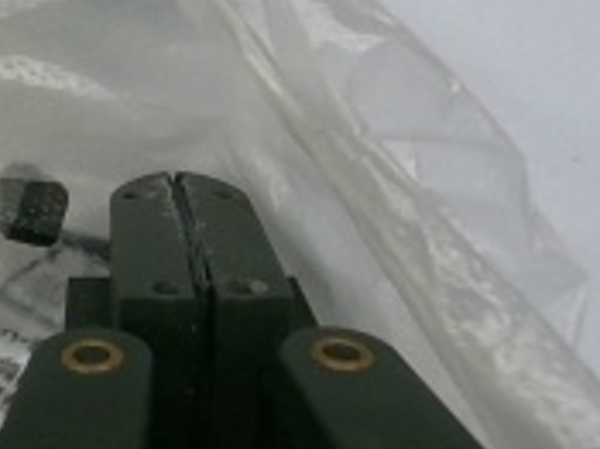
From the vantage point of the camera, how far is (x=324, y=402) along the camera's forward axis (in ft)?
0.223

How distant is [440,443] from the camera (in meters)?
0.065

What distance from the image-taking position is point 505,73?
133mm

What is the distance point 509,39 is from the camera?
137 millimetres

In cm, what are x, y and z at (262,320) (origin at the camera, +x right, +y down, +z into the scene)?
(-0.4, 1.0, 7.9)

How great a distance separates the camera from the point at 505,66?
5.29 inches

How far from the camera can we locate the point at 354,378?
0.072 m

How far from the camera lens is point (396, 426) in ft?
0.217

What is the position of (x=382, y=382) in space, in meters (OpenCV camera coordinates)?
(0.007, 0.014, 0.072)

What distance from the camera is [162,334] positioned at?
0.253 ft

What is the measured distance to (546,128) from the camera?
0.426ft

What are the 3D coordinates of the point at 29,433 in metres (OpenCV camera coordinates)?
(-0.022, 0.017, 0.058)
